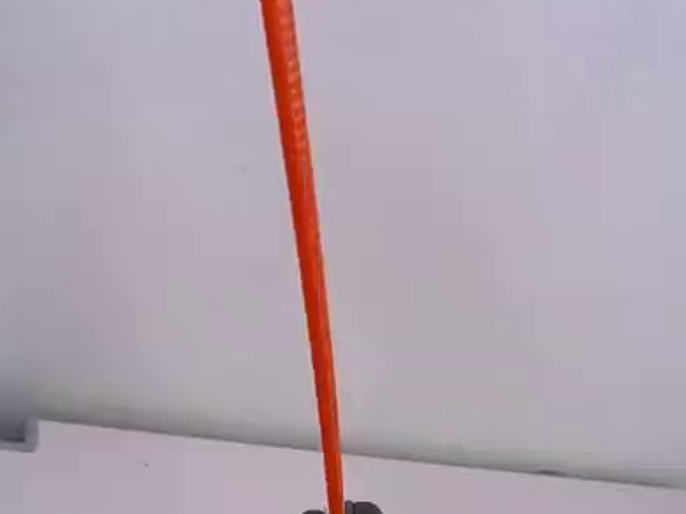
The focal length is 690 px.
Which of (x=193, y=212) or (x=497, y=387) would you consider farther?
(x=497, y=387)

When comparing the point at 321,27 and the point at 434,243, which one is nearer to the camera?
the point at 321,27

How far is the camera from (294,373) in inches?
22.57

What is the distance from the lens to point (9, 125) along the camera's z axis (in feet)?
1.323

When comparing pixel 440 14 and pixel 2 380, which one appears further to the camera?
pixel 2 380

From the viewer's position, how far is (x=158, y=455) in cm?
52.0

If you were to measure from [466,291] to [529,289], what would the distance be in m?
0.063

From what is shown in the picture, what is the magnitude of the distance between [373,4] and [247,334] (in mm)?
259

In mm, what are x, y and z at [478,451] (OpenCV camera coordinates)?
(142, 204, 710)

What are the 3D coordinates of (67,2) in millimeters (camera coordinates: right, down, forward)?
(-151, -139, 379)

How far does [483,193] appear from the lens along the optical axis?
53.1 centimetres

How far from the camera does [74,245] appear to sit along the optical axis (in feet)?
1.493

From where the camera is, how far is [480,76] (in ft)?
1.565

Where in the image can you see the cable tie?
(301,215)

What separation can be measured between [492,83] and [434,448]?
0.372m

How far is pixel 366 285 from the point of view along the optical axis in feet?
1.790

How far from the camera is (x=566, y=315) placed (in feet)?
2.083

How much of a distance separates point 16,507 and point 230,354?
0.185m
